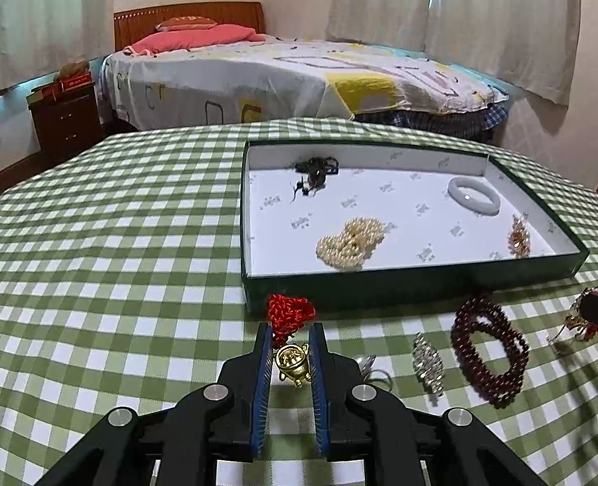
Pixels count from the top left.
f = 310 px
The bed at (x=291, y=77) sits 58 cm from the camera.
Seen from the camera, the black pendant at (x=315, y=169) lies at a depth of 32 cm.
The depth at the green tray at (x=412, y=279) is 18 cm.
